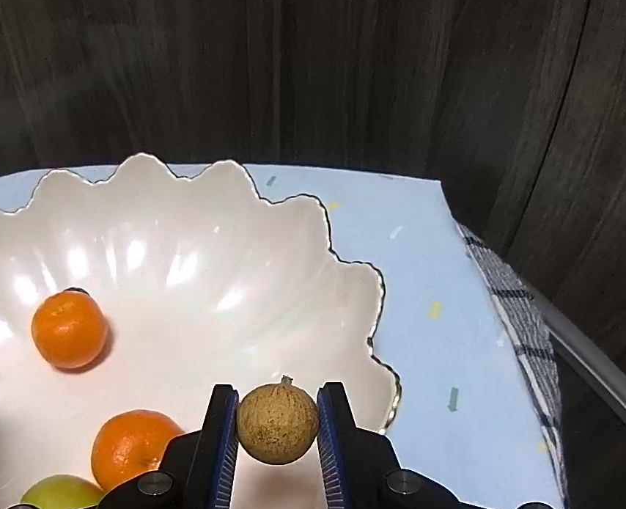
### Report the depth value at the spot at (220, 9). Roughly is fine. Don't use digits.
Four hundred seventy-nine millimetres

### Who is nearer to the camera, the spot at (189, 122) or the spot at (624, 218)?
The spot at (624, 218)

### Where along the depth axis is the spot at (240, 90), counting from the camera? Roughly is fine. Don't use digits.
Five hundred sixty-eight millimetres

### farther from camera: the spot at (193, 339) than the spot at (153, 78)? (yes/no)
No

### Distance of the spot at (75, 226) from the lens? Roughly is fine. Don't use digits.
Two hundred seventy millimetres

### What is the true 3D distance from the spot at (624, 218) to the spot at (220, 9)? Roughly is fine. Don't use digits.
Four hundred seventy-five millimetres

